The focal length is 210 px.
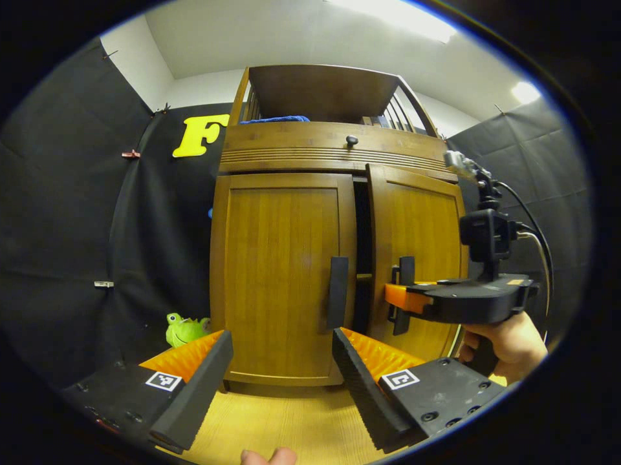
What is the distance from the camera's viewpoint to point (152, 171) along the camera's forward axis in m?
0.751

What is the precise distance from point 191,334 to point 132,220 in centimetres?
69.4

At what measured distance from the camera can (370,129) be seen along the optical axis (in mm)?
429

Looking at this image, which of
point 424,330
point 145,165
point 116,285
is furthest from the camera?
point 145,165

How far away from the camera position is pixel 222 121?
87.4 centimetres

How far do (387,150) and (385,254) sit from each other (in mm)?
274

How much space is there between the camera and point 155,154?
764 millimetres

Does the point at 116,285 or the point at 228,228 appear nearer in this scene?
the point at 228,228

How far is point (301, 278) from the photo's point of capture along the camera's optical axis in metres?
0.369

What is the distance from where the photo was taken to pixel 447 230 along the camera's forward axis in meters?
0.378

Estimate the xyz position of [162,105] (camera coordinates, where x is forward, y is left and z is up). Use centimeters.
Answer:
(82.2, 89.4, 95.1)

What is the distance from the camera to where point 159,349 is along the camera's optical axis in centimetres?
65.4

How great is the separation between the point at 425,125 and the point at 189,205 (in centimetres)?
97.4

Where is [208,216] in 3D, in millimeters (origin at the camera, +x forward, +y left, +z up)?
(808, 435, 83)

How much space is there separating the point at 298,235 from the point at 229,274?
15.4 centimetres

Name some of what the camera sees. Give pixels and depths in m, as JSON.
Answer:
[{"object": "brown wooden shoe cabinet", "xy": [286, 139], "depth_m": 0.412}, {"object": "small knob", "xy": [351, 140], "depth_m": 0.395}, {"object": "green plush toy", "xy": [184, 328], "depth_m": 0.410}, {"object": "dark vertical handle", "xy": [336, 292], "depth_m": 0.331}]

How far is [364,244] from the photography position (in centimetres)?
40.2

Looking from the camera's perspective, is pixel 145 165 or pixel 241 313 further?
pixel 145 165
